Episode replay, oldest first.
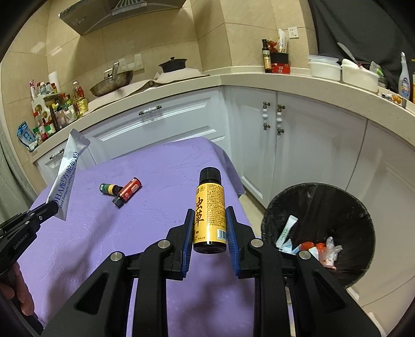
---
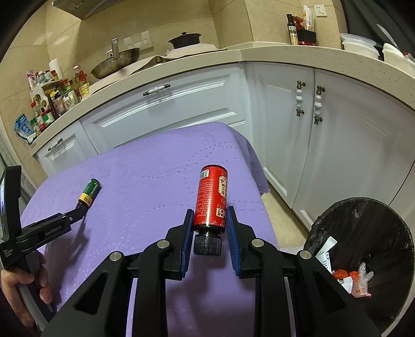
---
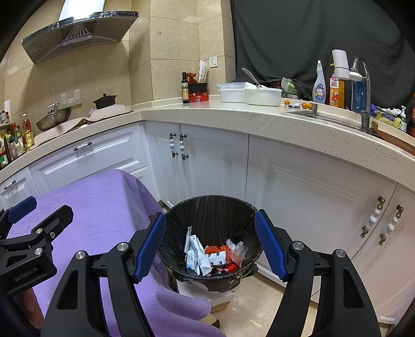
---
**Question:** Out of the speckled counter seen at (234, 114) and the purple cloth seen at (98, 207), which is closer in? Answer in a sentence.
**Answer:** Of the speckled counter seen at (234, 114) and the purple cloth seen at (98, 207), the one in front from the camera's view is the purple cloth.

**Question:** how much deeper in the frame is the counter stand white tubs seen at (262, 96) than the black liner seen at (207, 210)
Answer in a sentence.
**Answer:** Compared with the black liner seen at (207, 210), the counter stand white tubs seen at (262, 96) is farther from the lens by 8.9cm.

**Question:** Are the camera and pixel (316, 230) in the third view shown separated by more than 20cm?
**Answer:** Yes

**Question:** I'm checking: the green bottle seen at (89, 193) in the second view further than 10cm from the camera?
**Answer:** Yes

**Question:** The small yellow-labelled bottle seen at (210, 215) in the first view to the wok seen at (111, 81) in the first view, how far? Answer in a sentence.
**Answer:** Taking depth into account, the small yellow-labelled bottle seen at (210, 215) in the first view and the wok seen at (111, 81) in the first view are 98.6cm apart.

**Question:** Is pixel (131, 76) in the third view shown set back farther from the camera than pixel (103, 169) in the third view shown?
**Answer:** Yes

